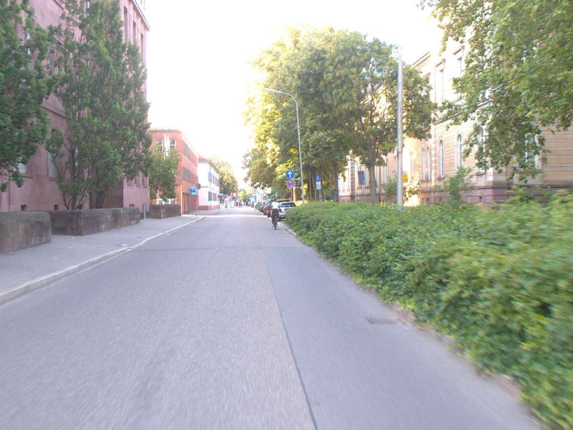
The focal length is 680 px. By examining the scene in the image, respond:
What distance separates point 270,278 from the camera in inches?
551

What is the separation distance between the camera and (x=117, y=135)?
3547 centimetres

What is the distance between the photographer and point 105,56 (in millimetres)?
31203

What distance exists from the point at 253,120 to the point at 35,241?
48.2m

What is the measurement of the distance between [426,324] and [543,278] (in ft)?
7.97

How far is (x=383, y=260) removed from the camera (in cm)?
1162

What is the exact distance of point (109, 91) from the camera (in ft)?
115

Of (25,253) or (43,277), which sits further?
(25,253)

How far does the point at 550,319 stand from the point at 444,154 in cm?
5861

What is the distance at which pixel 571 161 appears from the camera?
51222 mm

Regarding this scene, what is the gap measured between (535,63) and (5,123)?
66.3 ft

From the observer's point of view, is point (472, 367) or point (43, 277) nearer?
point (472, 367)

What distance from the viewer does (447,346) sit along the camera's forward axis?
7.68 metres

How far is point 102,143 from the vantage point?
3250cm

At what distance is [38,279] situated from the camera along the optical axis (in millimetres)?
13464

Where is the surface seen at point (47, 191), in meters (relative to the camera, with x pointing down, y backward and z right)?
(-1.09, -32.59, -11.67)

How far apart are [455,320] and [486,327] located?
2.41 feet

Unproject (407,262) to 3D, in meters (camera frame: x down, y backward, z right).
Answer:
(0.74, -11.08, 1.96)

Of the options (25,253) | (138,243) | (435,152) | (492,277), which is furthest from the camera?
(435,152)

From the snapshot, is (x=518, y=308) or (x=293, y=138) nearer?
(x=518, y=308)

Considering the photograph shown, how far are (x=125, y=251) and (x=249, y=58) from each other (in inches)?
1855

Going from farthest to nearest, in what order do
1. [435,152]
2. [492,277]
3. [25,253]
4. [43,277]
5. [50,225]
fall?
[435,152], [50,225], [25,253], [43,277], [492,277]

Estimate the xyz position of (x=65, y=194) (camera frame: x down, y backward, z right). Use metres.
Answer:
(-0.93, -31.50, -10.39)
